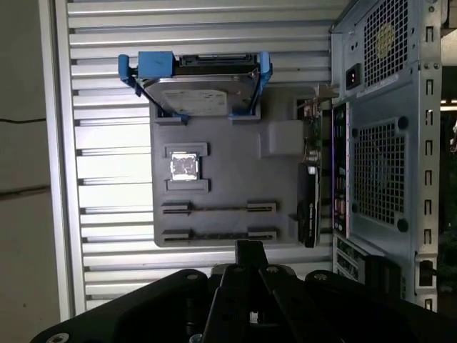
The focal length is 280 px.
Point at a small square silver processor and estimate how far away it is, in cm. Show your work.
Pixel: (184, 163)
Opposite edges: (170, 166), (198, 166)
Span in pixels = 198 − 170 = 28 px
Real span ≈ 3.5 cm
Distance from the camera = focal length × real span ÷ span in pixels = 280 × 3.5 ÷ 28 = 35.0 cm
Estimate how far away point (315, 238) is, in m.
0.302
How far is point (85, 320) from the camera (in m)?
0.082
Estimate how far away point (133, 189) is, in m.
0.376
